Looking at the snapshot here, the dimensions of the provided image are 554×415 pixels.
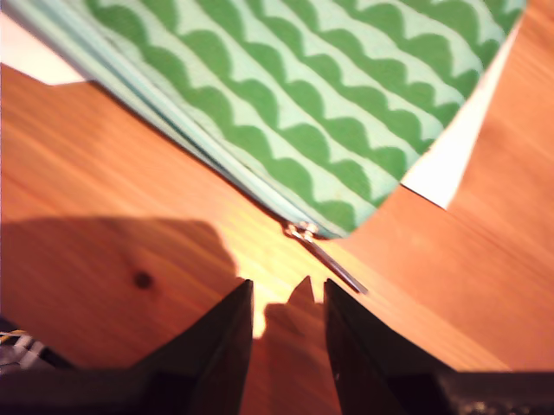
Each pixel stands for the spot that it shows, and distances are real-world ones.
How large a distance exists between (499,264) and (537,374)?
126mm

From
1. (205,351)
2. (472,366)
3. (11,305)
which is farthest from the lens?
(472,366)

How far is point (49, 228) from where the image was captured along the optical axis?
0.460 feet

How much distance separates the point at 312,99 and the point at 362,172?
3.2 centimetres

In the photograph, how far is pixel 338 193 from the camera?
0.141m

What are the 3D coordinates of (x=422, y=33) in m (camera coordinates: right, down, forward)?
(0.051, -0.064, 0.142)

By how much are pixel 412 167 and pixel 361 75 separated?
0.131 ft

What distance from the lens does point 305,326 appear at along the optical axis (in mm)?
151

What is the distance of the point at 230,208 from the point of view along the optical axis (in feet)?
0.502

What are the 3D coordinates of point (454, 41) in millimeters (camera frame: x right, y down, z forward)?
(63, -62, 144)

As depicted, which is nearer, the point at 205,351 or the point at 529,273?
the point at 205,351

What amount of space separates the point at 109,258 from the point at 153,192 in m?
0.029

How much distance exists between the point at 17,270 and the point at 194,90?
0.087m

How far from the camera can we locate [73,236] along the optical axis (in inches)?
5.56

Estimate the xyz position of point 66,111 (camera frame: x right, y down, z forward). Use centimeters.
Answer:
(-8.1, -3.7, 14.8)

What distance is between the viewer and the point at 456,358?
160mm

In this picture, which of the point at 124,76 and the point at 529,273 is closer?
the point at 124,76

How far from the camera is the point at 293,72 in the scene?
0.455ft

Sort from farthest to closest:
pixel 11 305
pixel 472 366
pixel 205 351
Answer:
pixel 472 366, pixel 11 305, pixel 205 351

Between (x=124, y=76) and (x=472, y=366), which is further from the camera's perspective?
(x=472, y=366)

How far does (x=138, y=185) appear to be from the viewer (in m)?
0.149

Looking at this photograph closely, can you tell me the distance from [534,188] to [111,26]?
7.34 inches

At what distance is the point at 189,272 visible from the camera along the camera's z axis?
147mm
